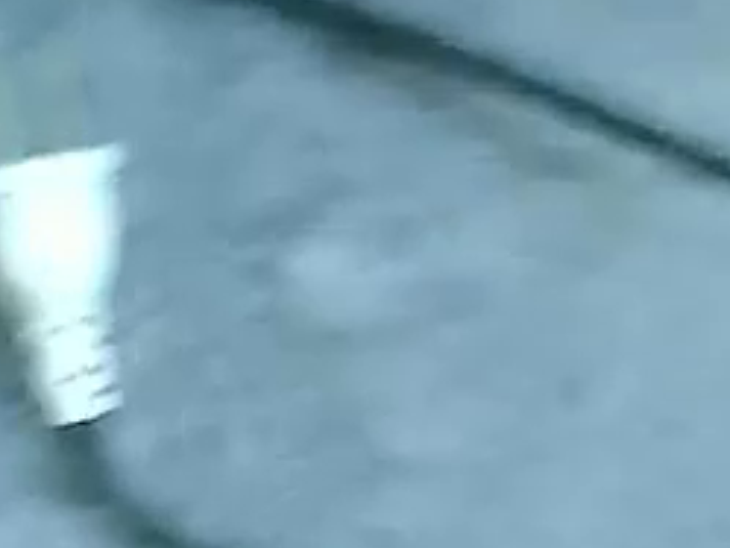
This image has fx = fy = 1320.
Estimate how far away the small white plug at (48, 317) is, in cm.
19.4
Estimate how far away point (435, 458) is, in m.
0.21
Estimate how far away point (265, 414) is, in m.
0.21
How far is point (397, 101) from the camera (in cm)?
20.4
